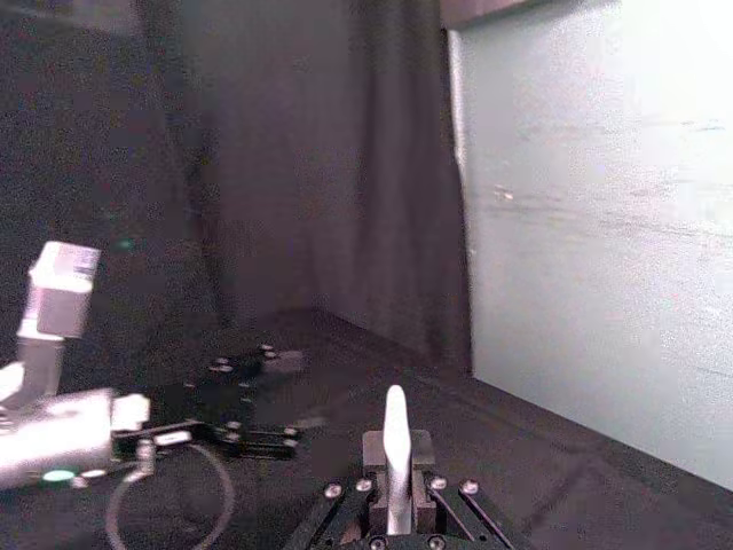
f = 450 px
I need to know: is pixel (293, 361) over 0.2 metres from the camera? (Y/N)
Y

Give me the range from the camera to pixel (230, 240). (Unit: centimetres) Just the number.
78.8

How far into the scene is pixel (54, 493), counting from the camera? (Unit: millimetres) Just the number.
461

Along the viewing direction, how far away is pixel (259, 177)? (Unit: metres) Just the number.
0.779

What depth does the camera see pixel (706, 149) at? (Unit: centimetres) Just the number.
56.6

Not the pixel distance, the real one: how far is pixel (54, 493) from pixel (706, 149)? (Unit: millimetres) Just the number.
851

